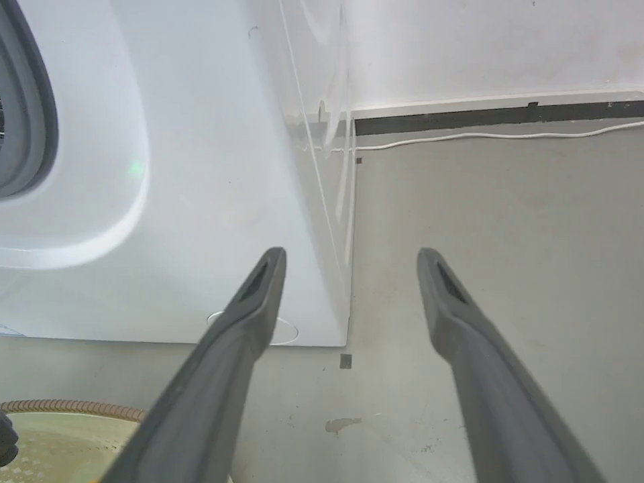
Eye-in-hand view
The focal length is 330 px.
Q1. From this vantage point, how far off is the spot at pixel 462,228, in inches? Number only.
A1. 22.8

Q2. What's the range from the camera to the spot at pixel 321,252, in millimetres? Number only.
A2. 287

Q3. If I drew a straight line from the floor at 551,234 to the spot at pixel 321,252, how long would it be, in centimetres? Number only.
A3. 46.8

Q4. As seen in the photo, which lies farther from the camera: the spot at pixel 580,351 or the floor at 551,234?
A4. floor at 551,234

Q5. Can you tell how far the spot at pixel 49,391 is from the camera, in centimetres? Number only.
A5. 52.7

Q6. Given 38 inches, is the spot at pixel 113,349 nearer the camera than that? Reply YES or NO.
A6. YES

